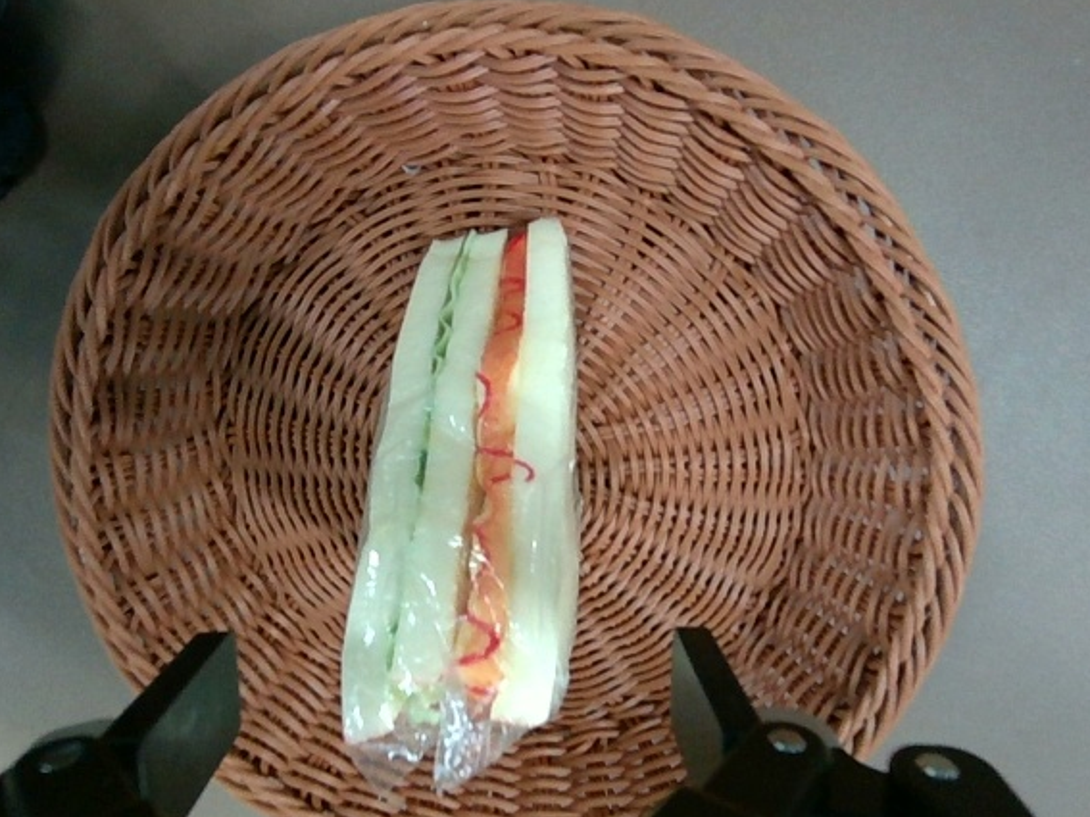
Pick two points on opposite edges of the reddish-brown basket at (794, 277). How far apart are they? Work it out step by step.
True size ≈ 28.4 cm
Edge pixels: (52, 426), (979, 426)
Size in pixels = 979 − 52 = 927 px
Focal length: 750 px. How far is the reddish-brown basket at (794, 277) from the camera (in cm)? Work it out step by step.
Depth = focal length × true size / size in pixels = 750 × 28.4 / 927 = 23.0 cm
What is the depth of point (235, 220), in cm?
23.9
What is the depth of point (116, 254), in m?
0.22
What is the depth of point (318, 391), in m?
0.27
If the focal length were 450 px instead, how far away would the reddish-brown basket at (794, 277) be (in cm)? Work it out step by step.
Depth = focal length × true size / size in pixels = 450 × 28.4 / 927 = 13.8 cm
